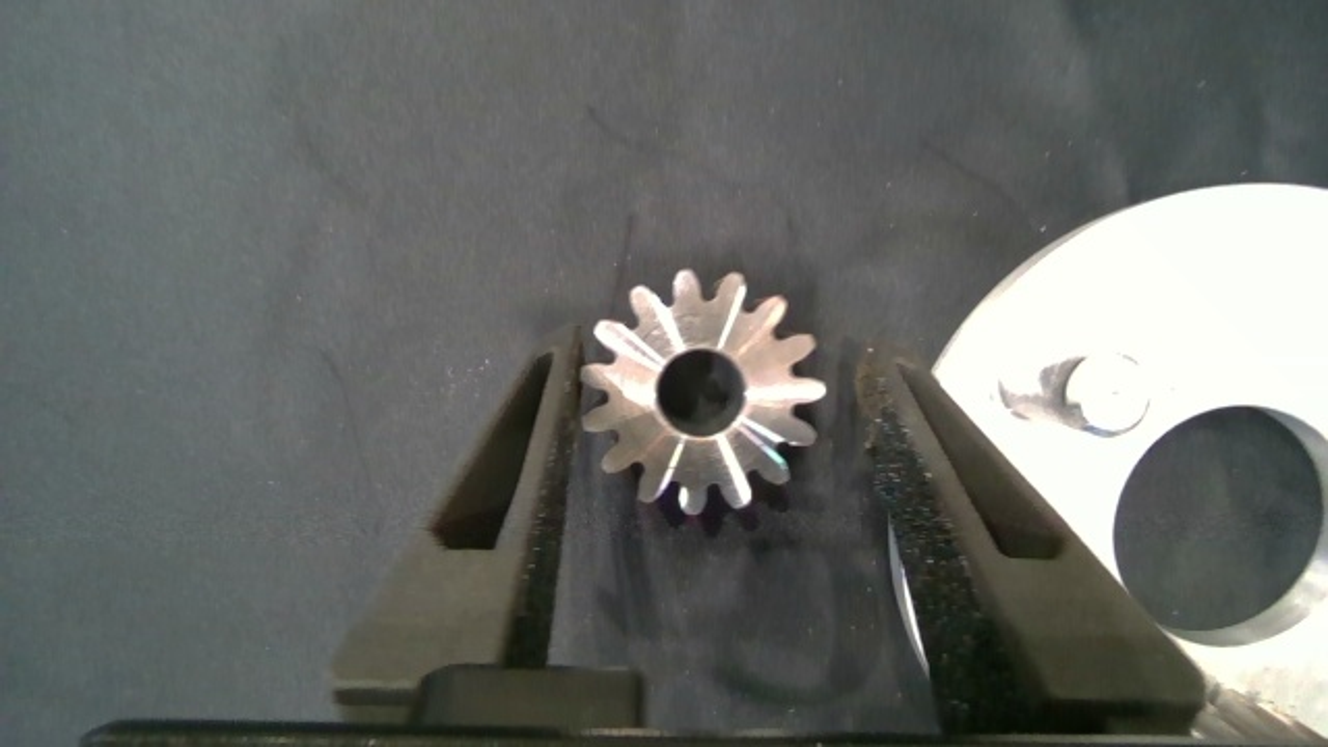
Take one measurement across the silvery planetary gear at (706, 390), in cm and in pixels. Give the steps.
Real span ≈ 3.8 cm
Opposite edges: (609, 395), (823, 385)
Span in pixels = √((823 − 609)² + (395 − 385)²) = 214 px
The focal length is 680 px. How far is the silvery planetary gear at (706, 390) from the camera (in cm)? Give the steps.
Distance = focal length × real span / span in pixels = 680 × 3.8 / 214 = 12.1 cm
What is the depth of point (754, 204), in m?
0.138
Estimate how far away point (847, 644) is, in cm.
14.6
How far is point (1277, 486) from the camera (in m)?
0.145
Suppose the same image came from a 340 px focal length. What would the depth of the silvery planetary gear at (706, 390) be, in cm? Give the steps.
Distance = focal length × real span / span in pixels = 340 × 3.8 / 214 = 6.0 cm
